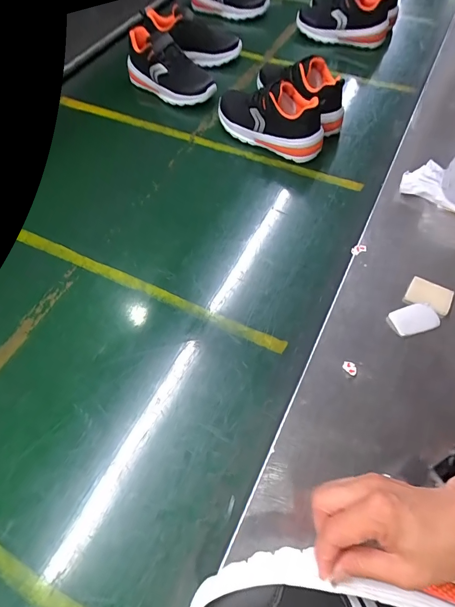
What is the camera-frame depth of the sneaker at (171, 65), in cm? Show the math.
Opposite edges: (129, 31), (202, 103)
Actual span across the line of sight: about 21.9 cm
Span in the image = sqrt((202 - 129)^2 + (103 - 31)^2) = 103 px
Focal length: about 360 px
Distance from the camera = focal length * actual span / span in the image = 360 * 21.9 / 103 = 76.5 cm
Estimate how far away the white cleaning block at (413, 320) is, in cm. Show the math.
Opposite edges: (390, 327), (436, 312)
Actual span across the line of sight: about 6.2 cm
Span in the image = sqrt((436 - 390)^2 + (327 - 312)^2) = 48 px
Distance from the camera = focal length * actual span / span in the image = 360 * 6.2 / 48 = 46.5 cm
